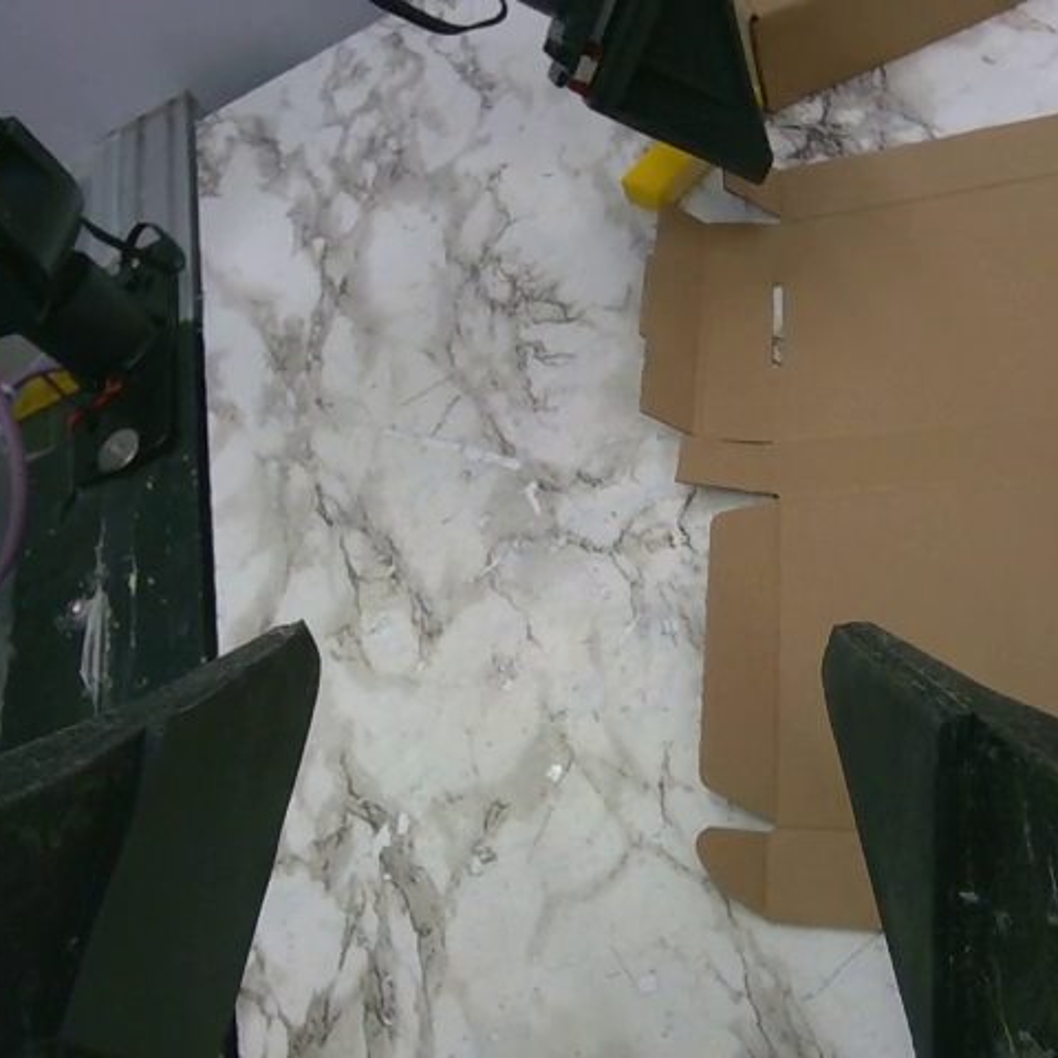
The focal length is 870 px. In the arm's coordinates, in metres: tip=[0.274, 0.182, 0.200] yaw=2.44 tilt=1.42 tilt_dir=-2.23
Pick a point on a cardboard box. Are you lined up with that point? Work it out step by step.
Cardboard box: pixel (1017, 402)
Where the gripper would land if lowered vertically: (748, 841)
Error right in the image: about 0.126 m
Error up in the image: about 0.159 m
Image right, in the arm's axes = (cos(yaw), sin(yaw)) = (cos(2.44), sin(2.44)) = (-0.764, 0.645)
Image up, in the arm's axes = (-sin(yaw), cos(yaw)) = (-0.645, -0.764)
Move = error right * image right + error up * image up = 0.126 * (-0.764, 0.645) + 0.159 * (-0.645, -0.764) = (-0.199, -0.040) m
New position = tip + move = (0.274, 0.182) + (-0.199, -0.040) = (0.075, 0.142) m
Length of the move = sqrt((-0.199)^2 + (-0.040)^2) = 0.203 m
Lined up (within 0.02 m)? 0.203 >= 0.02, so no
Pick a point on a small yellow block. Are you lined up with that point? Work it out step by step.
Small yellow block: pixel (664, 175)
Where the gripper would land if lowered vertically: (748, 841)
Error right in the image: about -0.007 m
Error up in the image: about 0.334 m
Image right, in the arm's axes = (cos(yaw), sin(yaw)) = (cos(2.44), sin(2.44)) = (-0.764, 0.645)
Image up, in the arm's axes = (-sin(yaw), cos(yaw)) = (-0.645, -0.764)
Move = error right * image right + error up * image up = -0.007 * (-0.764, 0.645) + 0.334 * (-0.645, -0.764) = (-0.210, -0.260) m
New position = tip + move = (0.274, 0.182) + (-0.210, -0.260) = (0.064, -0.078) m
Length of the move = sqrt((-0.210)^2 + (-0.260)^2) = 0.334 m
Lined up (within 0.02 m)? 0.334 >= 0.02, so no
